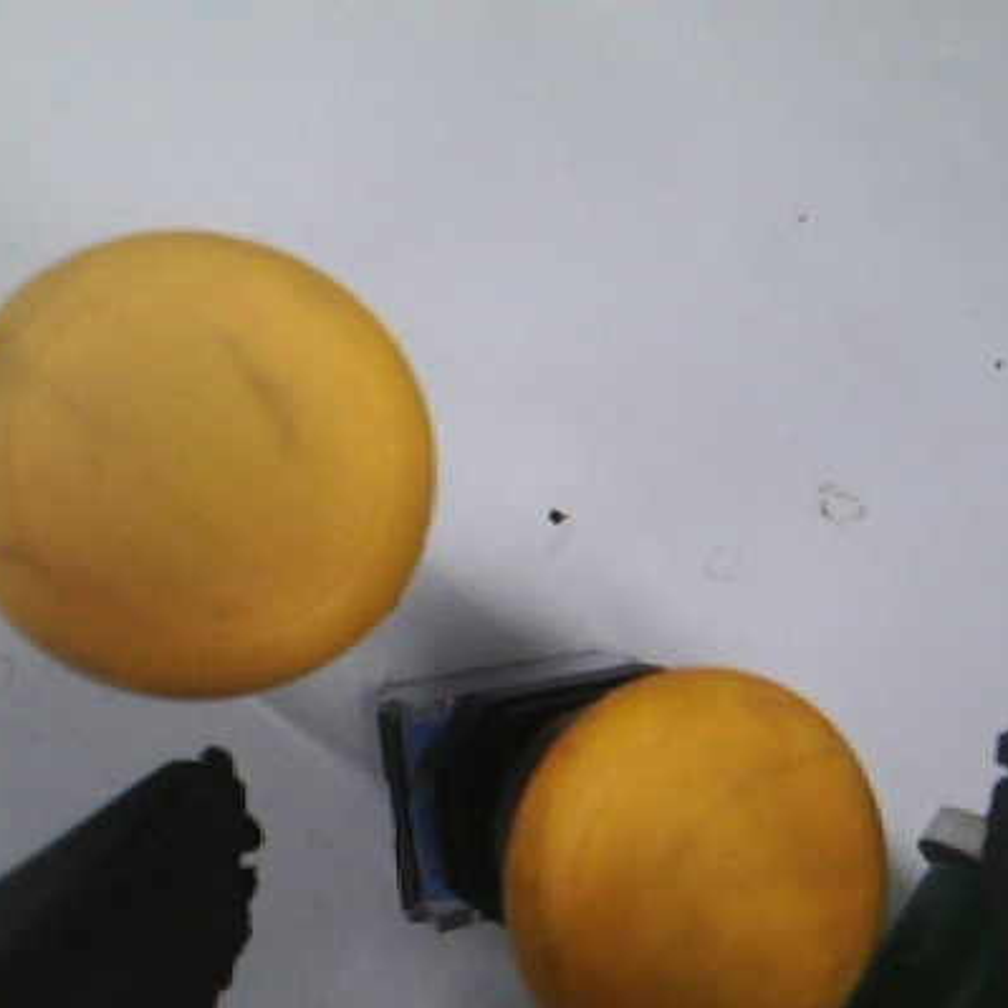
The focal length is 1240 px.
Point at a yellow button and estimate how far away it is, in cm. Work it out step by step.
Location: (193, 461)
Edge pixels: (189, 233), (189, 696)
Apparent span = 696 - 233 = 463 px
Physical span ≈ 3.8 cm
Distance from the camera = focal length · physical span / apparent span = 1240 · 3.8 / 463 = 10.2 cm
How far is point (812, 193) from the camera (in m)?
0.204
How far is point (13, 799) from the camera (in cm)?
16.0
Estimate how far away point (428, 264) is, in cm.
18.1
